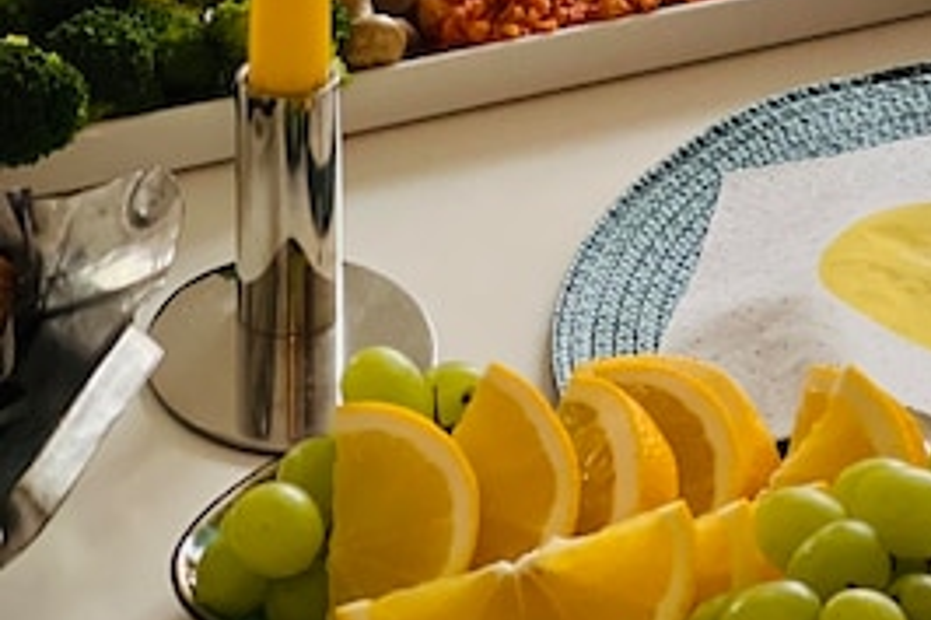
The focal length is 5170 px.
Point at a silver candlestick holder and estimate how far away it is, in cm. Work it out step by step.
Position in the image: (278, 288)
Edges: (250, 446), (334, 71)
Size in the image = sqrt((334 - 250)^2 + (446 - 71)^2) = 384 px
True size ≈ 10.6 cm
Distance = focal length * true size / size in the image = 5170 * 10.6 / 384 = 142.7 cm
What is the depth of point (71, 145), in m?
1.551
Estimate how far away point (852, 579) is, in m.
1.279
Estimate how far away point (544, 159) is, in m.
1.597
